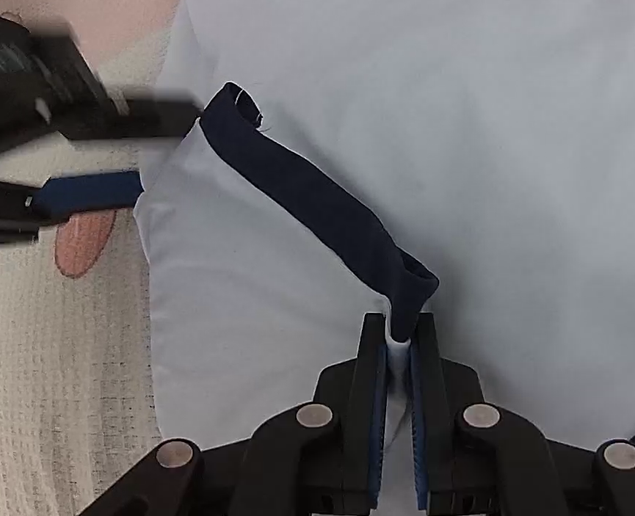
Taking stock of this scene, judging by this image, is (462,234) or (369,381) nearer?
(369,381)

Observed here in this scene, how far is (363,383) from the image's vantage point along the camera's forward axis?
9.3 cm

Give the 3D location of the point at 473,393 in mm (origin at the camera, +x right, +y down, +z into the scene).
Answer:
(31, 29, 87)

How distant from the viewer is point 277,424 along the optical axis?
0.261 feet

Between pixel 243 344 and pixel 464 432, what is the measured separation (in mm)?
103

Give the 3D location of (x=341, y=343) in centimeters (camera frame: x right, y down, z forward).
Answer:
(0.7, 2.7, 14.3)

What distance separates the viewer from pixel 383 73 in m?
0.160

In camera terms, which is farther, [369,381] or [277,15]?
[277,15]

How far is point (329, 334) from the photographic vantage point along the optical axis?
0.146 m

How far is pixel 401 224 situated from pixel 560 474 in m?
0.097

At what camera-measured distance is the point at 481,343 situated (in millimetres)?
125

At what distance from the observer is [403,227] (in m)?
0.144

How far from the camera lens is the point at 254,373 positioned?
15.6 centimetres

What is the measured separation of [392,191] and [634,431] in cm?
10.9

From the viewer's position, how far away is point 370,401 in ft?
0.287

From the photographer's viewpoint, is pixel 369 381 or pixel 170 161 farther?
pixel 170 161

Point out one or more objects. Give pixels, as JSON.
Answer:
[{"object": "white T-shirt", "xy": [550, 64]}]

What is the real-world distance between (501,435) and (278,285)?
0.334 ft
